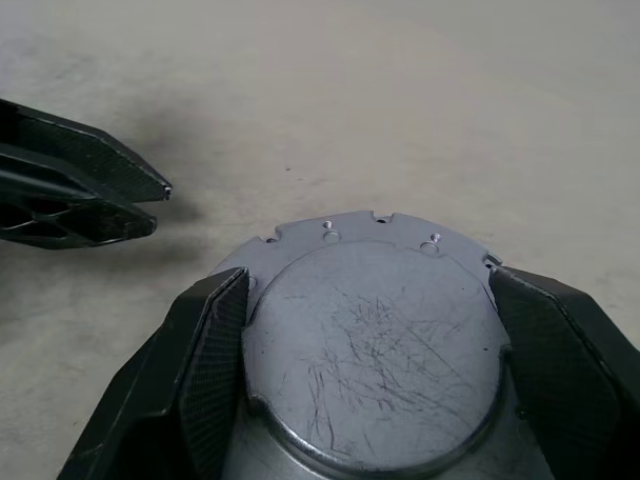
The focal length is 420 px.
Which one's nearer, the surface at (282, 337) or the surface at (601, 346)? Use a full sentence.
Measured from the camera, the closer of the surface at (282, 337) and the surface at (601, 346) is the surface at (601, 346).
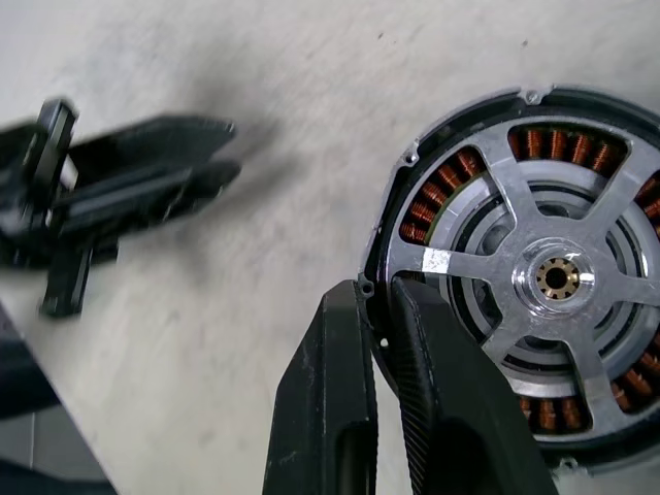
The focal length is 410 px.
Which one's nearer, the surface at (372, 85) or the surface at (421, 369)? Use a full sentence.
Measured from the camera, the closer of the surface at (372, 85) and the surface at (421, 369) is the surface at (421, 369).
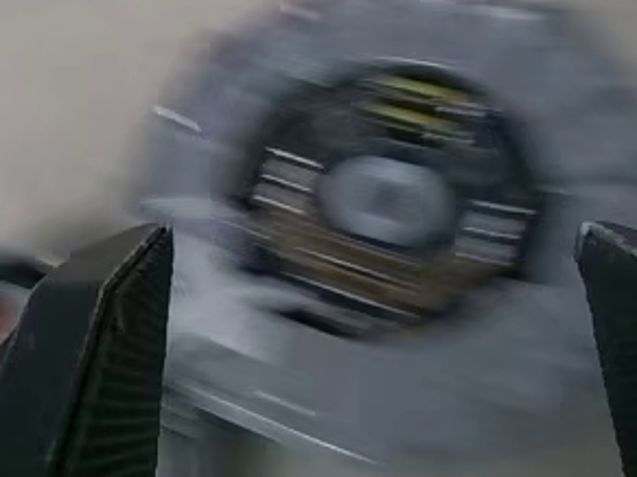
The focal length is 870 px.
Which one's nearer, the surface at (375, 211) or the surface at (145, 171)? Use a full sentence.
Measured from the camera, the closer of the surface at (375, 211) and the surface at (145, 171) is the surface at (375, 211).
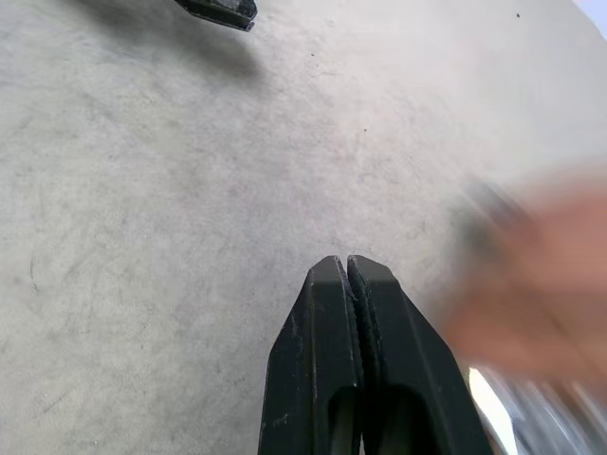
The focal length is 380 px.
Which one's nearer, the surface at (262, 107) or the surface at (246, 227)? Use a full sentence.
Measured from the camera, the closer of the surface at (262, 107) and the surface at (246, 227) is the surface at (246, 227).
